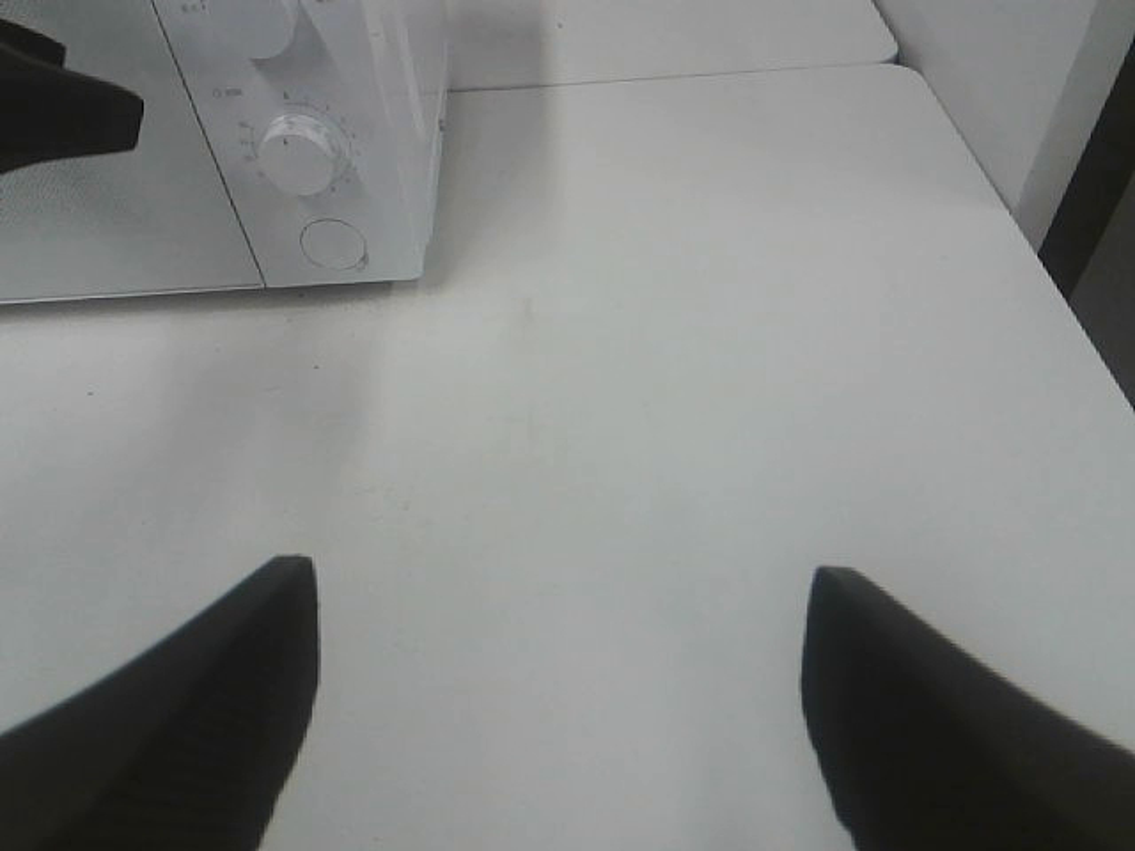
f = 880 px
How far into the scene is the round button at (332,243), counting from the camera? About 0.496 m.
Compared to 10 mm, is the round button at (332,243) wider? yes
